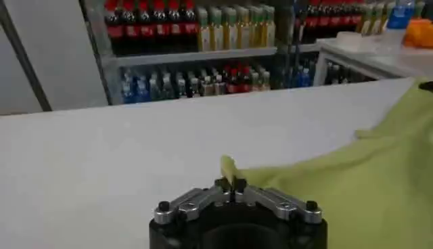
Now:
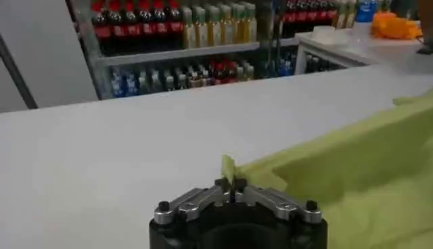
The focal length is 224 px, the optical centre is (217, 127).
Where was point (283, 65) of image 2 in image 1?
[300, 72]
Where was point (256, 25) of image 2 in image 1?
[275, 29]
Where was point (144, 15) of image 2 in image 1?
[158, 16]
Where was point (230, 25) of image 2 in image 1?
[247, 28]
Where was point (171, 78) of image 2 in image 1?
[183, 81]
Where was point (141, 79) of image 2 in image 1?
[152, 81]
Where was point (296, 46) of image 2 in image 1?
[317, 52]
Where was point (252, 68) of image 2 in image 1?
[267, 73]
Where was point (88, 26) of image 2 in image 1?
[101, 26]
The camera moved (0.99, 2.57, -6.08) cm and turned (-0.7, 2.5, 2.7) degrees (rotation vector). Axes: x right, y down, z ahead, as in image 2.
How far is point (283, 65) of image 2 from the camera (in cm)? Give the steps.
In image 1: (300, 72)
Lens distortion: small
Corrected for the turn = (300, 72) rotated by (0.7, -2.5, -2.7) degrees = (287, 66)
Shift in x = 287 - 283 = 4 px, too small to triangulate
Depth by eye ≈ 146.2 cm
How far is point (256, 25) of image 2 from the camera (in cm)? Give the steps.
In image 1: (275, 29)
Lens distortion: small
Corrected for the turn = (275, 29) rotated by (0.7, -2.5, -2.7) degrees = (260, 24)
Shift in x = 260 - 256 = 4 px, too small to triangulate
Depth by eye ≈ 127.8 cm
